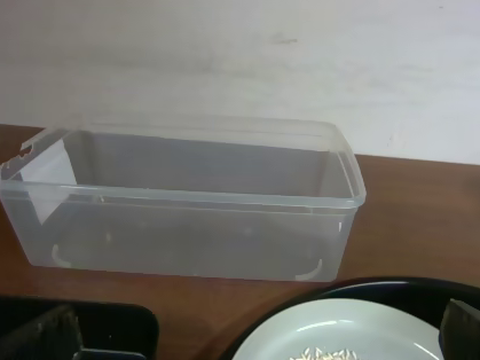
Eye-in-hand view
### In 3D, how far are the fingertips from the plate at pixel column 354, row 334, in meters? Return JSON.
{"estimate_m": 0.22}

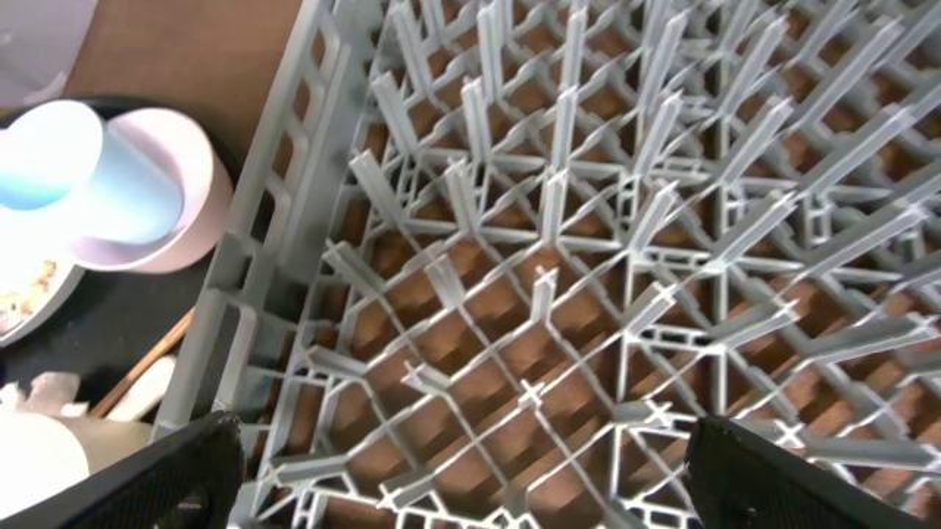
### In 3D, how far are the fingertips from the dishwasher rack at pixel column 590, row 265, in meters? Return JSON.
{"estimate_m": 0.23}

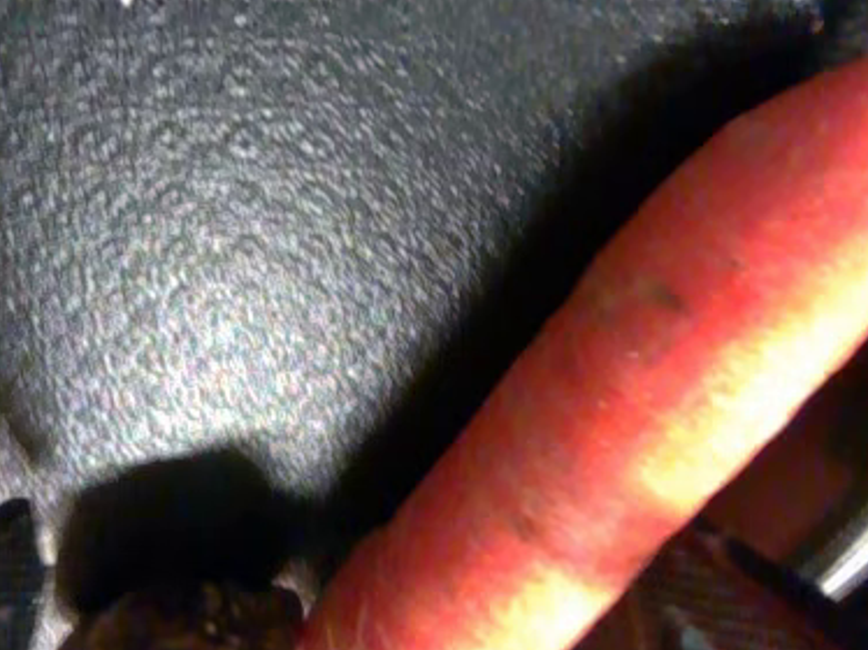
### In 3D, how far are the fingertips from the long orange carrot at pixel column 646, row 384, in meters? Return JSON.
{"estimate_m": 0.04}

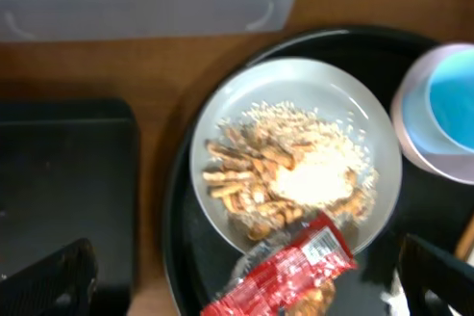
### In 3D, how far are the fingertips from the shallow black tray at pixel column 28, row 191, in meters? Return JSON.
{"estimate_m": 0.28}

